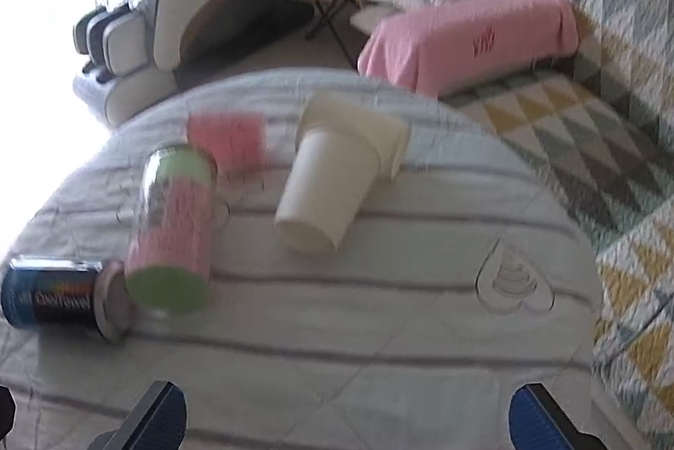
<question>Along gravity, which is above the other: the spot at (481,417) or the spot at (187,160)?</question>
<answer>The spot at (187,160).</answer>
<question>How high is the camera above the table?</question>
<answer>About 290 millimeters.</answer>
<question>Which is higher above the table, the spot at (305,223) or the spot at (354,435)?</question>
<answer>The spot at (305,223).</answer>
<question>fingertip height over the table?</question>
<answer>About 162 millimeters.</answer>
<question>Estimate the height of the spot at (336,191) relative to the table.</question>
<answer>About 44 millimeters.</answer>
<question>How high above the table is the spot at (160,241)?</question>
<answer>About 59 millimeters.</answer>
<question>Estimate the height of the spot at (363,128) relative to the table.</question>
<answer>About 60 millimeters.</answer>
